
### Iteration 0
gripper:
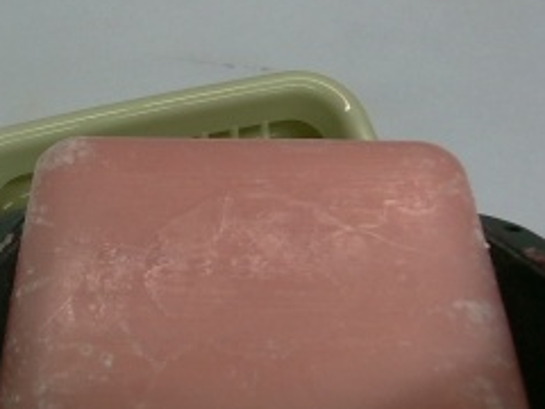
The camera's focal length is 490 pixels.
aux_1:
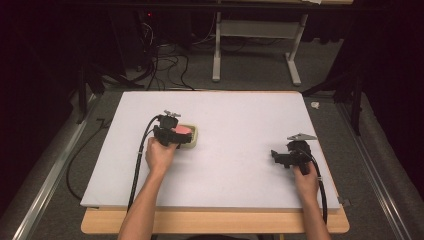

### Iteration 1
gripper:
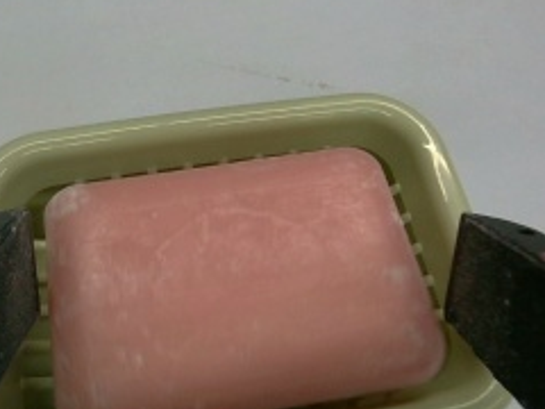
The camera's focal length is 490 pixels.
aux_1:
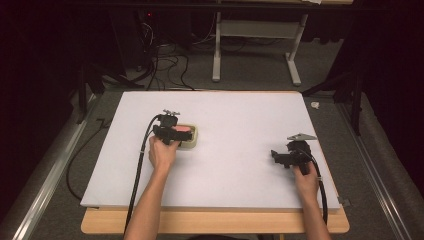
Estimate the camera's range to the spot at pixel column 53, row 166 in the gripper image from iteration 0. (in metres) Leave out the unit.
0.078

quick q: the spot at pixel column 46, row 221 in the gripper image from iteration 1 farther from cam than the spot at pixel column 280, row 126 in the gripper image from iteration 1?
Nope.

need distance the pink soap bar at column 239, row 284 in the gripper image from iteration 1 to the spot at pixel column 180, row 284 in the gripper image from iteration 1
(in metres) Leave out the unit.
0.012

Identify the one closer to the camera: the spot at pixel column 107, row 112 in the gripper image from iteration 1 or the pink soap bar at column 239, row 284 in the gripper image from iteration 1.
pink soap bar at column 239, row 284 in the gripper image from iteration 1

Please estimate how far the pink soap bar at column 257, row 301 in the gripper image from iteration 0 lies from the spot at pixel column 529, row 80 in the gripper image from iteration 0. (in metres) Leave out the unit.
0.183

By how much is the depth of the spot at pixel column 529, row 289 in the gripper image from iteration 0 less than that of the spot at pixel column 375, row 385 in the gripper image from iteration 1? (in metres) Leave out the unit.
0.021

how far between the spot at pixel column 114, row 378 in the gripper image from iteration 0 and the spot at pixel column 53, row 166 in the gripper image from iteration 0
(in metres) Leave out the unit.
0.036

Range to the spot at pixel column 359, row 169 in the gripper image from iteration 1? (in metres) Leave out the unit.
0.114

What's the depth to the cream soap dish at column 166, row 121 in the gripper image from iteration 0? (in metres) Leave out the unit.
0.142

